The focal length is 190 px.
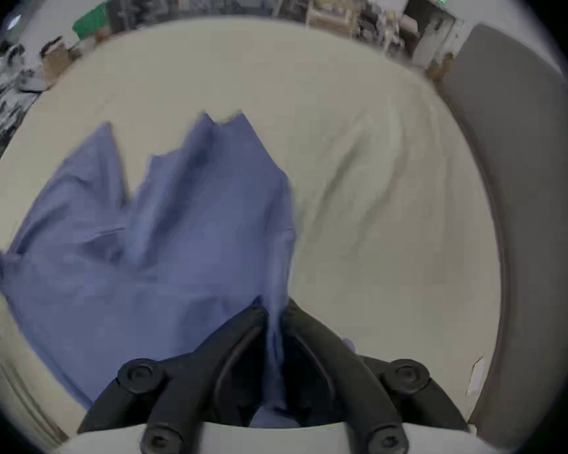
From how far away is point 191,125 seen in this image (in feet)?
0.730

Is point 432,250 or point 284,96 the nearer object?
point 432,250

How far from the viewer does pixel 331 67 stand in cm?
38.5

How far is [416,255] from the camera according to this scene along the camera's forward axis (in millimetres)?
213

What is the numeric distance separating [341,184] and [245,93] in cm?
22.7

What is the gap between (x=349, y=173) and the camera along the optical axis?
0.234 meters

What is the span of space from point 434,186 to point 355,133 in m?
0.176

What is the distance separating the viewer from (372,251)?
8.36 inches

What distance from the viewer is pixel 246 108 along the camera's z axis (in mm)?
250

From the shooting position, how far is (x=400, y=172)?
25.9 centimetres

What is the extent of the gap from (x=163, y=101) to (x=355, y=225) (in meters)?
0.372

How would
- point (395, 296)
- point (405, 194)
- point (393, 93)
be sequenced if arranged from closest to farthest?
1. point (395, 296)
2. point (405, 194)
3. point (393, 93)

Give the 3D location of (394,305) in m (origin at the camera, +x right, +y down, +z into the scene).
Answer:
(0.136, 0.097, 0.193)

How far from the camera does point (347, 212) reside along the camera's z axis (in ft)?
0.708

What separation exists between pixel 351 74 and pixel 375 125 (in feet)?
0.844

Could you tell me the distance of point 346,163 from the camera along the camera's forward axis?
0.239 metres

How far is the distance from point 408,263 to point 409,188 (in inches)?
4.70

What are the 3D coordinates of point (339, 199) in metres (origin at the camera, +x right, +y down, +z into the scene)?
(0.067, -0.032, 0.217)

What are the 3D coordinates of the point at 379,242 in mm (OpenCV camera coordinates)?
(119, 20, 215)

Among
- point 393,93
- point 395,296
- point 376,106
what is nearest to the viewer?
point 395,296

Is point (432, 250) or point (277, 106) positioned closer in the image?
point (432, 250)

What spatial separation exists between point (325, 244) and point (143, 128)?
32.3cm

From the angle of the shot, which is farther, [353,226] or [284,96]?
[284,96]
